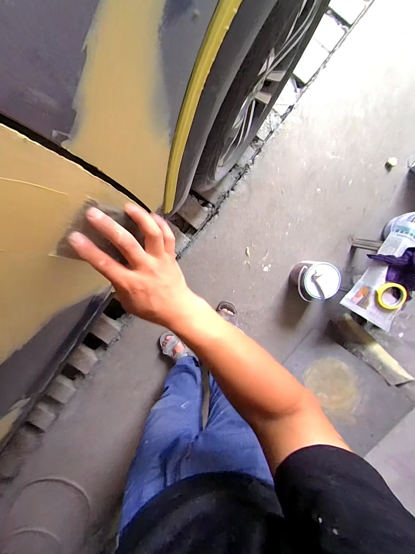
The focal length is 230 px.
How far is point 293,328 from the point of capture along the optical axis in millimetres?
1136

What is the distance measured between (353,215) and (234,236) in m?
0.562

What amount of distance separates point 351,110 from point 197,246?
0.937 metres

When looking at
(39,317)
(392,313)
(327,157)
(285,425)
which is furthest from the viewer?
(327,157)

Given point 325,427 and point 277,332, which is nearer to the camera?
point 325,427

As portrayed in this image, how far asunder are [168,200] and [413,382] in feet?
3.347

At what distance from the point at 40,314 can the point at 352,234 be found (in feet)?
3.959

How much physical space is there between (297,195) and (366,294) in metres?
0.534

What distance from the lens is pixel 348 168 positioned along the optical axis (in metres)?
1.065

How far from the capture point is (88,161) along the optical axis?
0.696 ft

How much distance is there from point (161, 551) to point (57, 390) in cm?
121.7

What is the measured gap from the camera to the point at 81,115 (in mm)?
173

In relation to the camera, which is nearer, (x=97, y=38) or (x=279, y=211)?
(x=97, y=38)

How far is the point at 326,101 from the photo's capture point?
1051 mm

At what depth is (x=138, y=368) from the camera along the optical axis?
1211 millimetres

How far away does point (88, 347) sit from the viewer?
118.4cm

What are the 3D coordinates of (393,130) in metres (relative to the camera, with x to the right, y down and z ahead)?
(0.882, -0.697, 1.075)

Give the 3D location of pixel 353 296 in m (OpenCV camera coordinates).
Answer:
(0.574, 0.076, 0.892)

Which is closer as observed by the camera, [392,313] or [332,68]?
[392,313]

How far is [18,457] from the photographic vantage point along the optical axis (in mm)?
1212

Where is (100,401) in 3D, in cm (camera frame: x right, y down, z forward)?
(-54.8, 63.7, 116.0)

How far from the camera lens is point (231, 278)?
3.626 ft

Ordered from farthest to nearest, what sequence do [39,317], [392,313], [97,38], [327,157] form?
[327,157] > [392,313] > [39,317] > [97,38]
